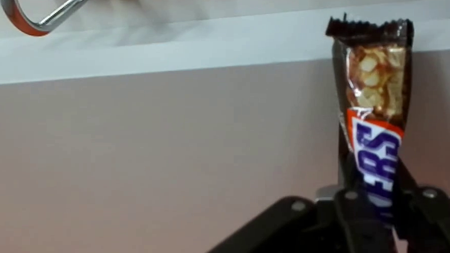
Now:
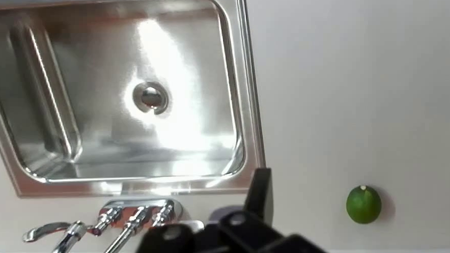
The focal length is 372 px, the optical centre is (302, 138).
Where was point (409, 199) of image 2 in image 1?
out of view
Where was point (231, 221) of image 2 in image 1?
on the gripper
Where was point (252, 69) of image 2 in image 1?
out of view
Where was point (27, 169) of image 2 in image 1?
out of view
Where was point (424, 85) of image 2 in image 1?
out of view
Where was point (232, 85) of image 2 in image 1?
out of view
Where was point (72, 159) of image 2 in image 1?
out of view
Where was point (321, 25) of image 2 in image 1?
out of view
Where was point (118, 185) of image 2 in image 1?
out of view
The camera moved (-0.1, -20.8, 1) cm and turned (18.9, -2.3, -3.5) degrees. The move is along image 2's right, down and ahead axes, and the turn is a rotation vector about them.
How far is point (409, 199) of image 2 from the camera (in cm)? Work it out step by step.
In image 1: out of view, so can't triangulate
Estimated depth ≈ 64.1 cm
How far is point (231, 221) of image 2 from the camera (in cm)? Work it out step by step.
In image 1: it moves with the camera, so can't triangulate
Estimated depth ≈ 11.1 cm
